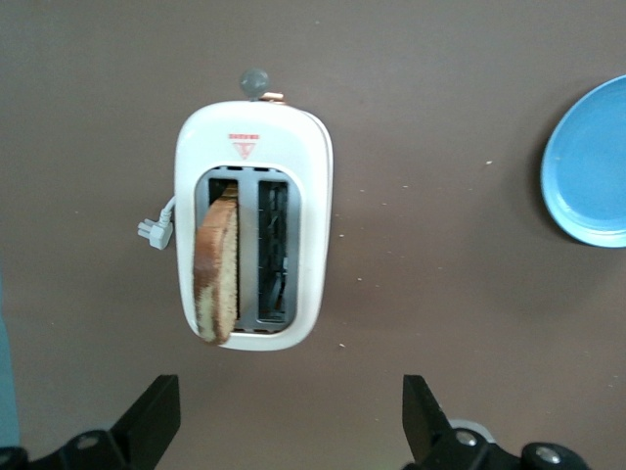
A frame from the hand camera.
| relative depth the surface at (x=214, y=395) wrt the surface at (x=578, y=81) | 12.8 centimeters |
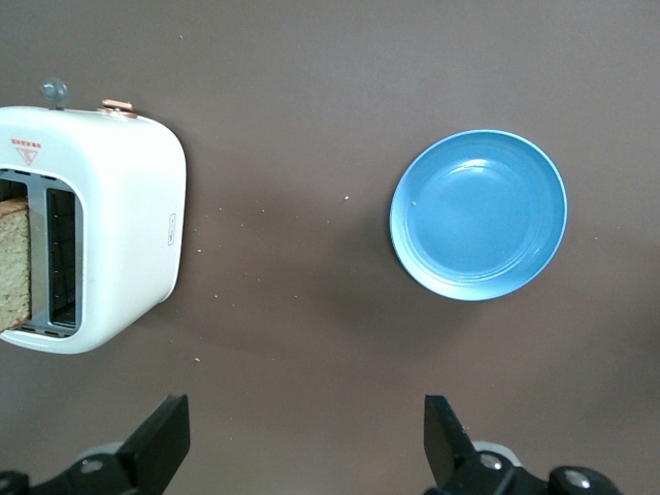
| relative depth the surface at (x=153, y=329) wrt the surface at (x=578, y=130) | 9.9 centimeters |
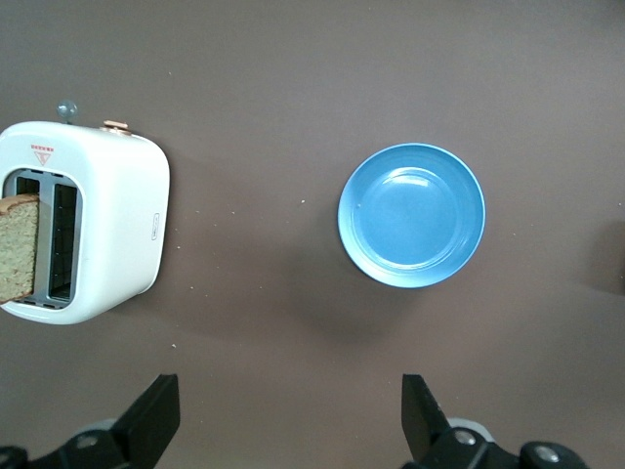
| relative depth the surface at (x=4, y=285) wrt the surface at (x=544, y=444) | 28.1 centimeters |
